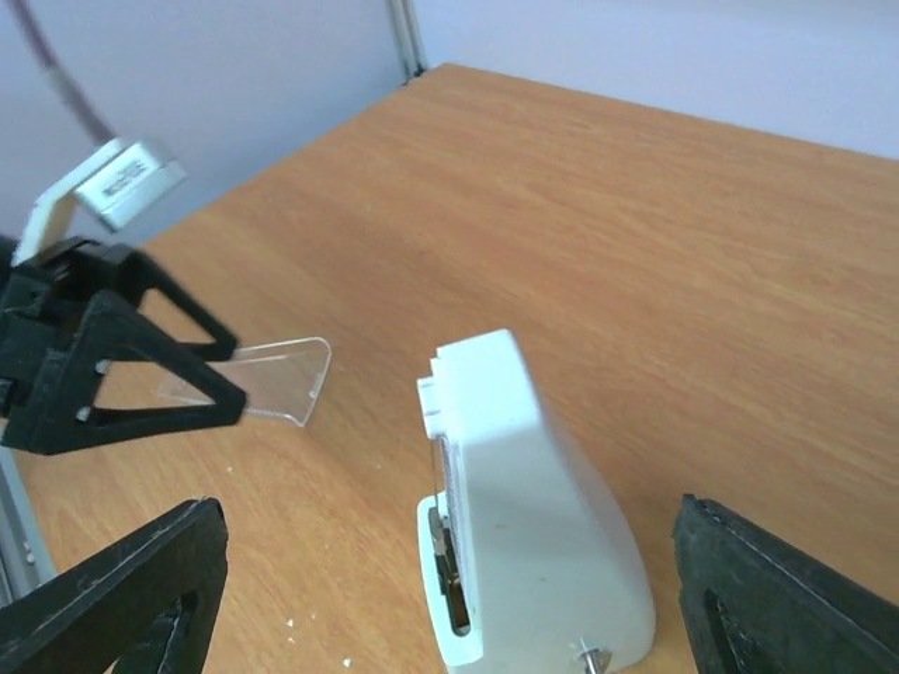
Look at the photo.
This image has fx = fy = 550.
Operator: distance gripper fingertips→the white metronome? Use centimetres. No need to be exact. Just the number.
Robot: 11
